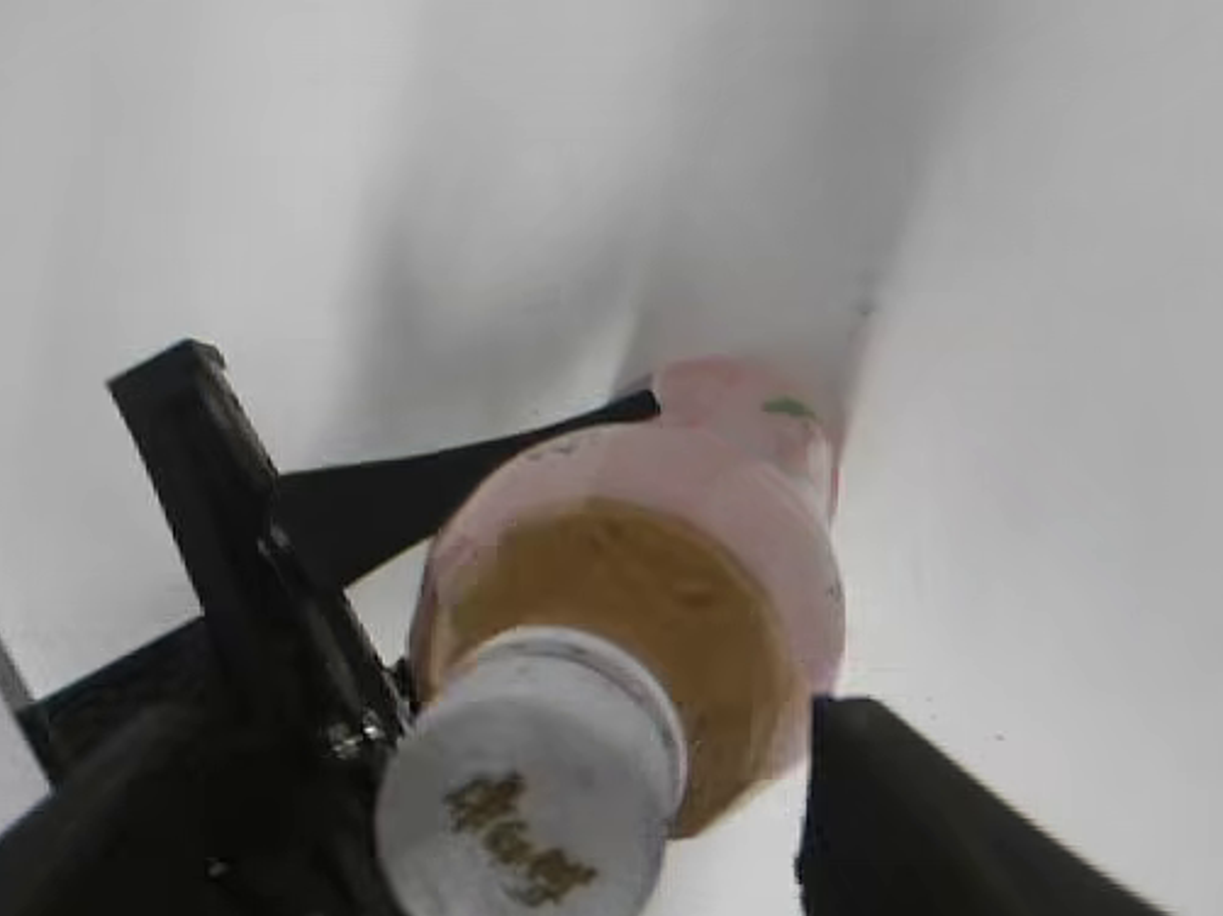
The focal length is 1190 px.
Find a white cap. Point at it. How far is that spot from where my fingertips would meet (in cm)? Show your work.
Where the fingertips would meet: at (510, 791), depth ≈ 12.1 cm
White cap: at (534, 785), depth ≈ 11.9 cm
Ahead = object depth − fingertip depth = 11.9 − 12.1 = -0.2 cm
Right of the fingertips ≈ 0.2 cm
Down from the fingertips ≈ -0.1 cm
Distance = √(ahead² + right² + down²) = √((-0.2)² + 0.2² + (-0.1)²) = 0.3 cm
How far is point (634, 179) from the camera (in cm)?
32.0
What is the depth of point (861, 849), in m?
0.104
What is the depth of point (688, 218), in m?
0.319
